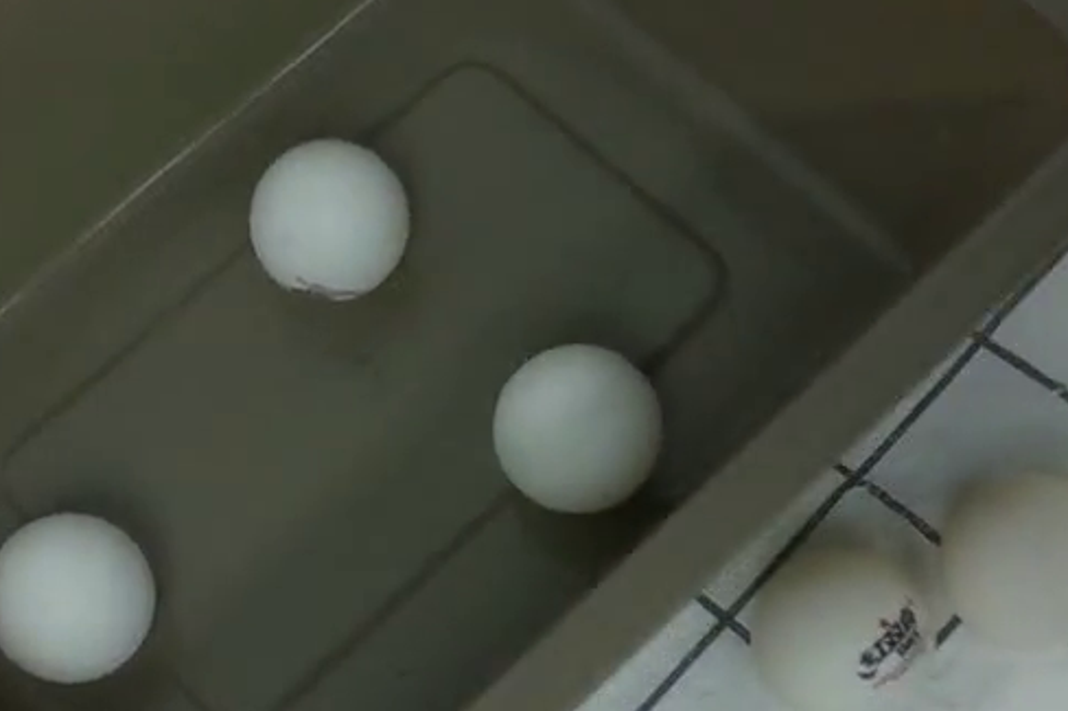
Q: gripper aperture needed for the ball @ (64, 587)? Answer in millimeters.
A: 39 mm
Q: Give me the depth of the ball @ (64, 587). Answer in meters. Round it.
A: 0.45 m
